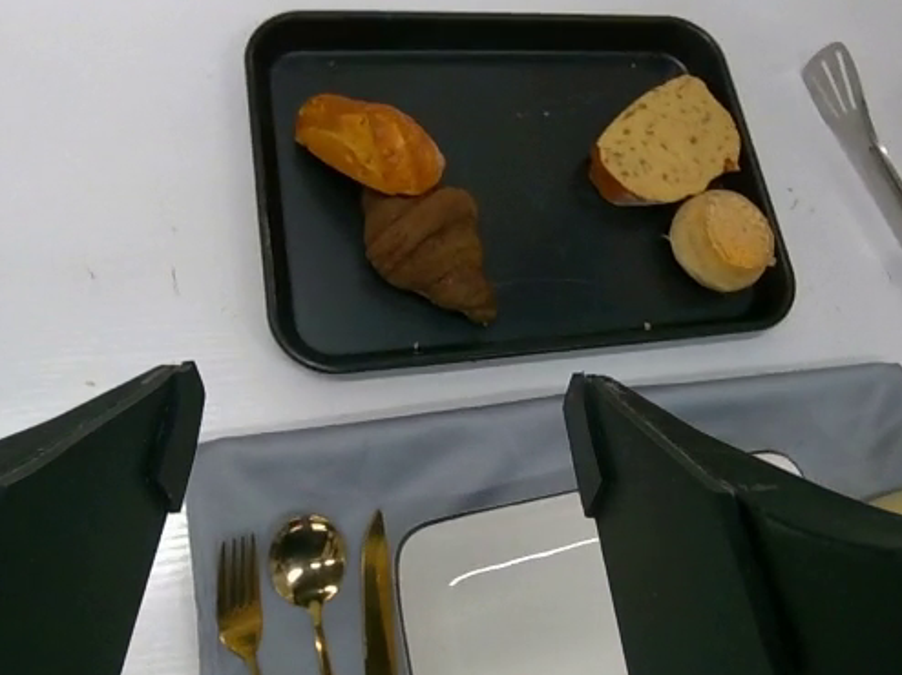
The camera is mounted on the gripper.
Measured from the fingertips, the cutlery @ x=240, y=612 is 255 mm away.
